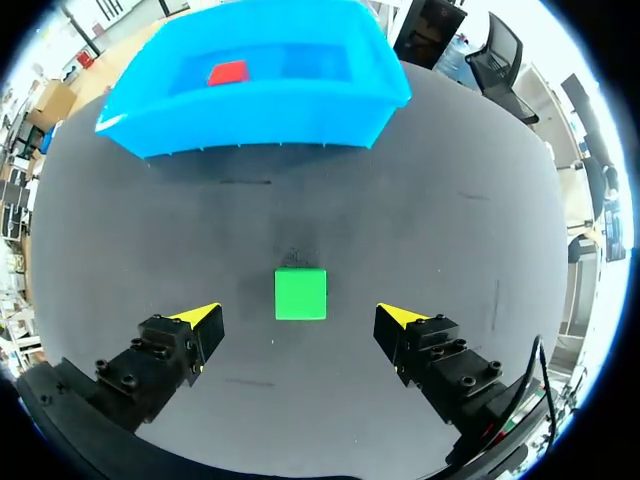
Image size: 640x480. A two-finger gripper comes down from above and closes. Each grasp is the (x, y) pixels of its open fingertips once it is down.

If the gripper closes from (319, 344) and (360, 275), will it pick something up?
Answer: No

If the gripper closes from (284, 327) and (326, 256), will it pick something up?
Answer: Yes

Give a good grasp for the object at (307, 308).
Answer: [[262, 289], [339, 289]]

